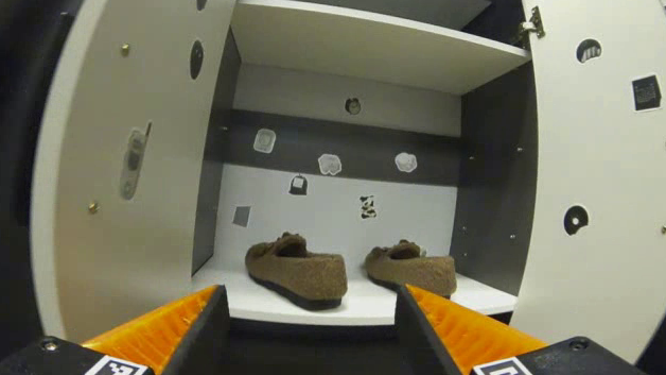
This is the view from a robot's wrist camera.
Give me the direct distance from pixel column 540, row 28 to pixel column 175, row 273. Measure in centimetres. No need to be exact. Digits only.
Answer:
63
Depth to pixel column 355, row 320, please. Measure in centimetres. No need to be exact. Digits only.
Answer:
41
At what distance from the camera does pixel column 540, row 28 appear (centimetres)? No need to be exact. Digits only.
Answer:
41
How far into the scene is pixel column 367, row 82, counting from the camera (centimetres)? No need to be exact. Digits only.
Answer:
68
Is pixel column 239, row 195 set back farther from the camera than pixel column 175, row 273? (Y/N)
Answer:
Y
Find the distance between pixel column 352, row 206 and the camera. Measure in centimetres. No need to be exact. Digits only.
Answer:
69
